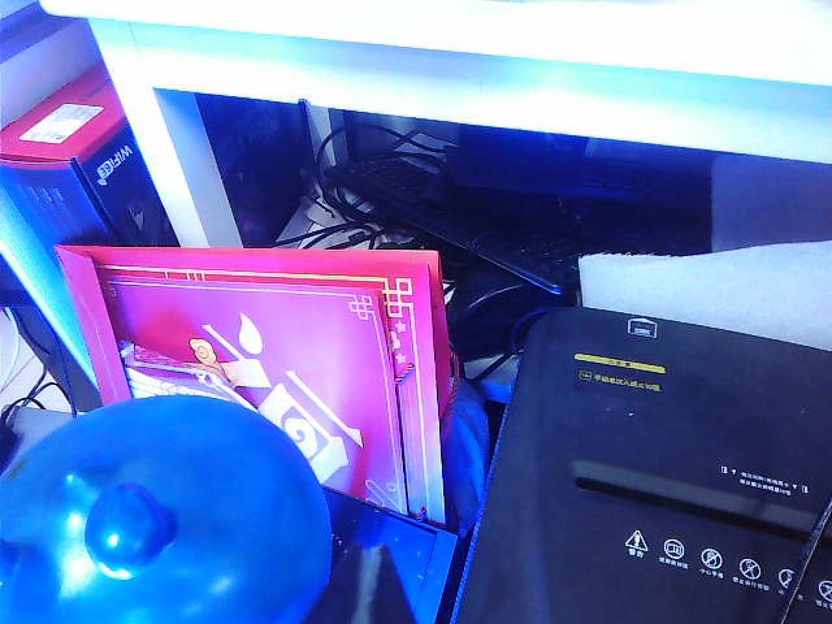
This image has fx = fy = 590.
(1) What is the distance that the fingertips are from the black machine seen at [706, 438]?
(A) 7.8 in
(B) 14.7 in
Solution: (B)
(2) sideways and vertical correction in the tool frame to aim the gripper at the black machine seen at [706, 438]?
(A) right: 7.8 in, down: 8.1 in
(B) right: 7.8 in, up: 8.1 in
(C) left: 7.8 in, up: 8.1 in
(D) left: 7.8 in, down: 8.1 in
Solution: (A)
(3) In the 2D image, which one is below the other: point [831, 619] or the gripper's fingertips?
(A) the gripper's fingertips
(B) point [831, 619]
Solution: (B)
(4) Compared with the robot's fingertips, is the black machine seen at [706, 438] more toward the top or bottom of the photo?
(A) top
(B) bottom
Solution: (A)
